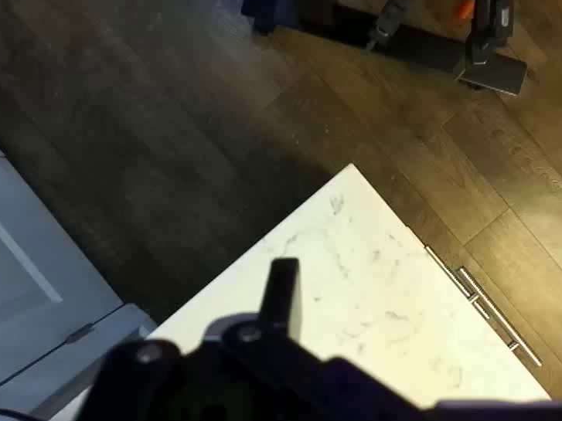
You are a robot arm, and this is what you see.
[request] Of the spot at pixel (x=345, y=295) and the spot at pixel (x=469, y=157), which one is farther from the camera?
[reply] spot at pixel (x=469, y=157)
[request] How much is the distance from the spot at pixel (x=417, y=11) to the spot at pixel (x=342, y=145)? [centimeters]
[reply] 37
[request] Is the spot at pixel (x=342, y=145) less than 320cm away from where the picture was taken?
[reply] yes
[request] dist the spot at pixel (x=552, y=76) to the spot at pixel (x=345, y=295)? [centimeters]
[reply] 101
[request] Estimate the camera's range to the spot at pixel (x=552, y=76). [centimeters]
[reply] 131
[request] Quick one: depth of the spot at pixel (x=359, y=208)? [centimeters]
[reply] 61
[request] The spot at pixel (x=447, y=113) is how far from the spot at pixel (x=469, y=157)? [centimeters]
[reply] 12
[request] How far off is the spot at pixel (x=447, y=113) from whoever took this picture? [centimeters]
[reply] 136
